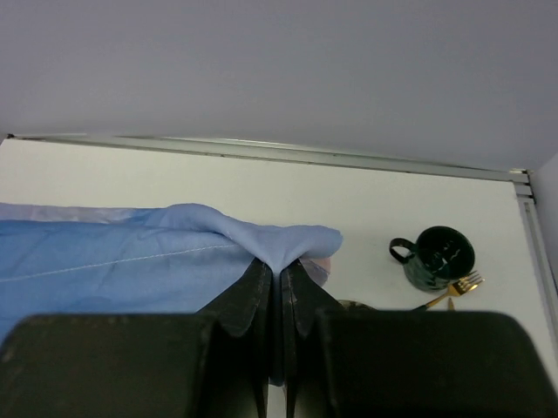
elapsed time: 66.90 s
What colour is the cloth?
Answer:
The cloth is light blue.
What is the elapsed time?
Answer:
The elapsed time is 66.90 s.
Which is nearer to us in this shot, pixel (x=188, y=117) or pixel (x=484, y=268)? Tell me briefly.
Answer:
Closer: pixel (x=484, y=268)
Does pixel (x=231, y=40) appear deeper in the image than pixel (x=302, y=311)? Yes or no?
Answer:
yes
Hey, which is nearer the camera, pixel (x=429, y=318) or pixel (x=514, y=32)? Answer in a sentence.
Answer:
That would be pixel (x=429, y=318).
Need to know if pixel (x=505, y=375) is further from the camera than the dark mug at (x=438, y=254). Yes or no?
Answer:
no
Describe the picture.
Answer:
A dark gripper pinches a light blue cloth above a white surface, with a dark mug and a fork to the right.
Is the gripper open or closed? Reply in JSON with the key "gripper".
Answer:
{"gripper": "closed"}
